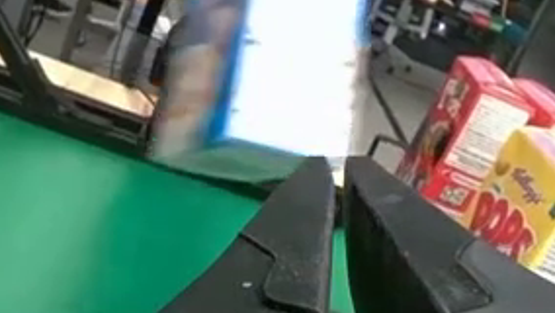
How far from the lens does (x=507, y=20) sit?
14.782 ft

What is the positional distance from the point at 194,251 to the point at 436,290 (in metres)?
0.550

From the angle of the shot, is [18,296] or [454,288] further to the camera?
[18,296]

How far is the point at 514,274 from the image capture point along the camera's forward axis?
0.068 metres

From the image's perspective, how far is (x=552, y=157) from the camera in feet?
1.015

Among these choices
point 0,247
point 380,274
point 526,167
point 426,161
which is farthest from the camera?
point 0,247

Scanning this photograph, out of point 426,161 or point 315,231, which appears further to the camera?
point 426,161

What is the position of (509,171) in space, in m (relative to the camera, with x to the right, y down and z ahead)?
(0.123, 0.007, 0.337)

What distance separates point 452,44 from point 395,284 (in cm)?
478.5

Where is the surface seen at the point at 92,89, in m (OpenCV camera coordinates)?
(-0.230, -0.085, 0.793)

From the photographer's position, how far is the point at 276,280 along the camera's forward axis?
0.067 m

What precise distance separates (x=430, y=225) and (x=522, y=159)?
0.891ft

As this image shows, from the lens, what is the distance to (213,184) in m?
0.718

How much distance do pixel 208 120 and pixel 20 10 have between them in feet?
5.427

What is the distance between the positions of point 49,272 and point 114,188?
0.472 ft

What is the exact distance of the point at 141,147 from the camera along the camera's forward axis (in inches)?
27.70

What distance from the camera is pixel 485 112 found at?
0.424m

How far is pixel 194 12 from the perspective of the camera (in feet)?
0.767

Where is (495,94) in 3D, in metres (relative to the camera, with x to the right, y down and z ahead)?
(0.146, -0.042, 0.421)

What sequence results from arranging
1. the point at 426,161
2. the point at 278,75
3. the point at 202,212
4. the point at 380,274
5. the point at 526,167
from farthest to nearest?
the point at 202,212 > the point at 426,161 > the point at 526,167 > the point at 278,75 > the point at 380,274

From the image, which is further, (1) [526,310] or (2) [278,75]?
(2) [278,75]

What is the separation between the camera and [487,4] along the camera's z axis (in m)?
4.456

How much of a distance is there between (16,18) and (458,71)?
1.496 meters
